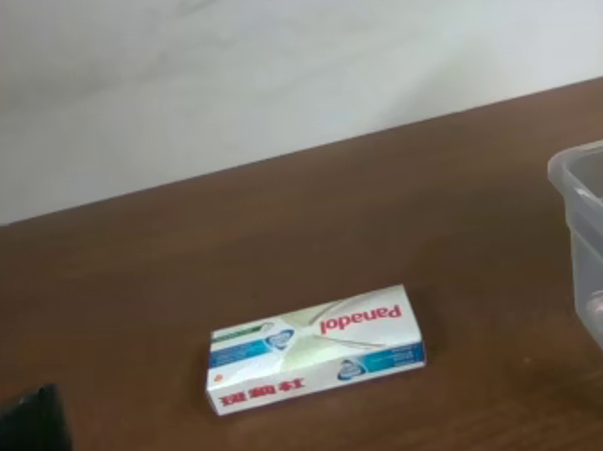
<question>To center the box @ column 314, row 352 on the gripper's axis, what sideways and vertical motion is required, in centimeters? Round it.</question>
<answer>It's 2cm left and 14cm down.</answer>
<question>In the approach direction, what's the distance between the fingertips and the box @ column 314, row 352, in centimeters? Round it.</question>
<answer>Approximately 18cm.</answer>
